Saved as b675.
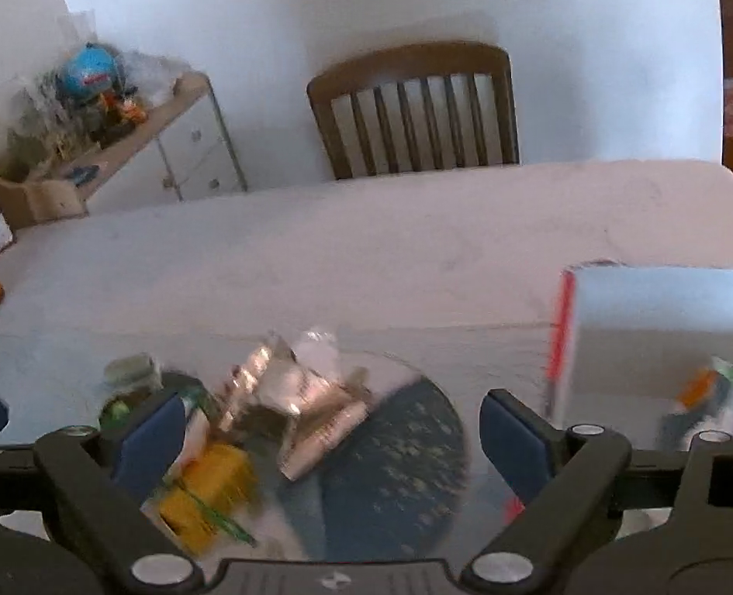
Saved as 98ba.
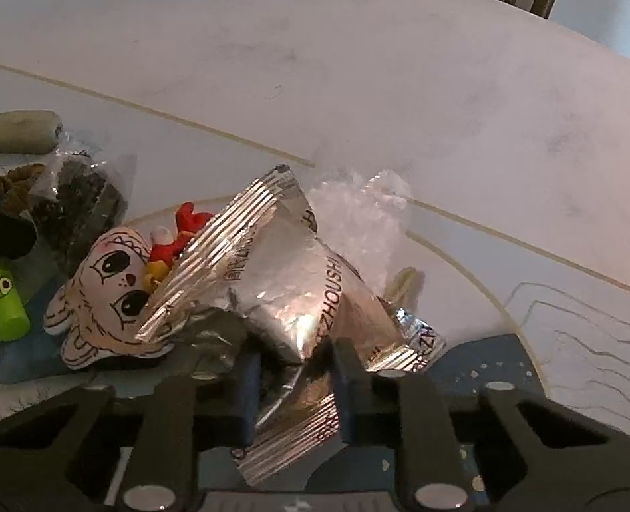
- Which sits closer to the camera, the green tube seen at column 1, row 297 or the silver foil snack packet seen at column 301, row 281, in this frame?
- the silver foil snack packet
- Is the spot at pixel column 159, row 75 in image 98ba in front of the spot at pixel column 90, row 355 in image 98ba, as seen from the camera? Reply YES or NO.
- NO
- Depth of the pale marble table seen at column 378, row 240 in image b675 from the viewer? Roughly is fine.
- Somewhere near 63 cm.
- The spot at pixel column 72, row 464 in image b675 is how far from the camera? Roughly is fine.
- Approximately 8 cm.
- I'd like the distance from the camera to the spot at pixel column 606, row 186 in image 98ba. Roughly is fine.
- About 28 cm from the camera.
